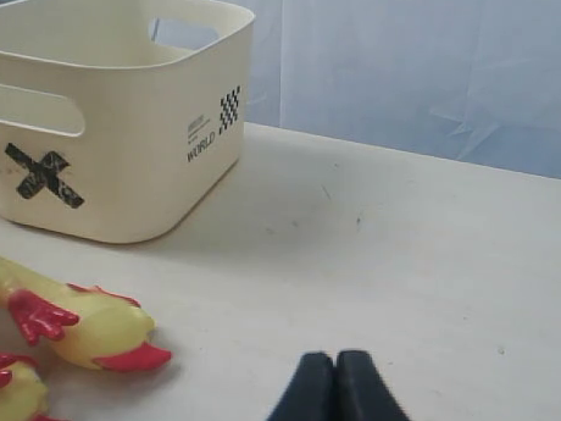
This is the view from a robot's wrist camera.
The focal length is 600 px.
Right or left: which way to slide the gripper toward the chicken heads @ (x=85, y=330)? left
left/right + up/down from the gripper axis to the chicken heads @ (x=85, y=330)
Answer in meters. left 0.132, then down 0.090
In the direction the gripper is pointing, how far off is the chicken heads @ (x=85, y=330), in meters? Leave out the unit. 0.188
